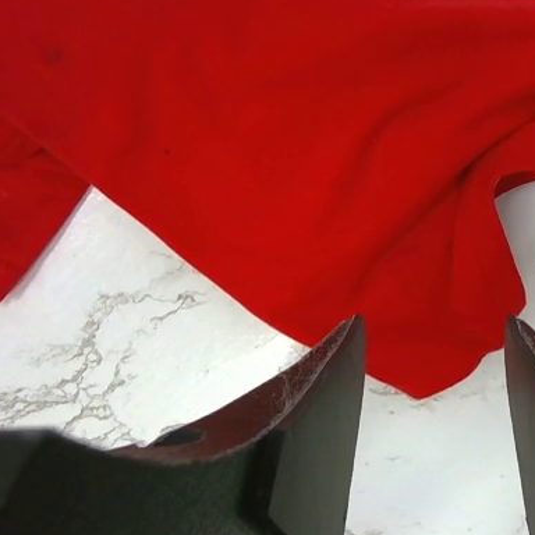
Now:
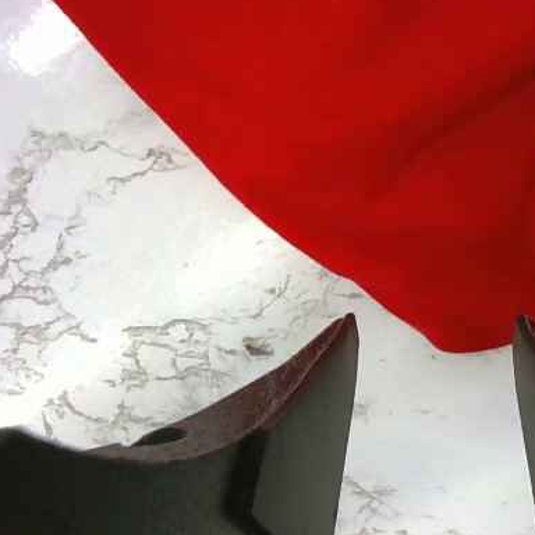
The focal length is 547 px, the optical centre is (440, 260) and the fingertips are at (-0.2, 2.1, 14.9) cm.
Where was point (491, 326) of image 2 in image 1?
[442, 372]
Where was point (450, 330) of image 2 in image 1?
[417, 379]
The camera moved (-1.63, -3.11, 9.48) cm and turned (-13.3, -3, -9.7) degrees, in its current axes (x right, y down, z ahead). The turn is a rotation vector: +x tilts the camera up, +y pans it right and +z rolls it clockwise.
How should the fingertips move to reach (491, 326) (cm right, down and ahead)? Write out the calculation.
Match in image 1: (442, 372)
Lens distortion: small
Corrected for the turn = (442, 372) rotated by (13.3, 3, 9.7) degrees = (462, 245)
Disparity in y = 245 - 326 = -81 px
Pixels from centre = 245 - 260 = -15 px
Depth = (focal length * move down - pixels from centre * move ahead) / disparity = (547 * (-3.11) - (-15) * 9.48) / (-81) = (-1701.17 - (-142.2)) / (-81) = -1558.97 / (-81) = 19.2 cm
Right of the camera = (x - centre x) * depth / focal length = (491 - 440) * 19.2 / 547 = 1.8 cm
Down from the camera = (y - centre y) * depth / focal length = (326 - 260) * 19.2 / 547 = 2.3 cm
From the fingertips = (right, down, depth) - fingertips = (1.8, 2.3, 19.2) - (-0.2, 2.1, 14.9) = (2.0, 0.2, 4.3) cm
Between the fingers? no
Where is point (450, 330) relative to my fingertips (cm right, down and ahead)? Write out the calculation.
Match in image 1: (417, 379)
Lens distortion: small
Corrected for the turn = (417, 379) rotated by (13.3, 3, 9.7) degrees = (437, 248)
Disparity in y = 248 - 330 = -82 px
Pixels from centre = 248 - 260 = -12 px
Depth = (focal length * move down - pixels from centre * move ahead) / disparity = (547 * (-3.11) - (-12) * 9.48) / (-82) = (-1701.17 - (-113.76)) / (-82) = -1587.41 / (-82) = 19.4 cm
Right of the camera = (x - centre x) * depth / focal length = (450 - 440) * 19.4 / 547 = 0.4 cm
Down from the camera = (y - centre y) * depth / focal length = (330 - 260) * 19.4 / 547 = 2.5 cm
From the fingertips = (right, down, depth) - fingertips = (0.4, 2.5, 19.4) - (-0.2, 2.1, 14.9) = (0.6, 0.4, 4.5) cm
Between the fingers? no
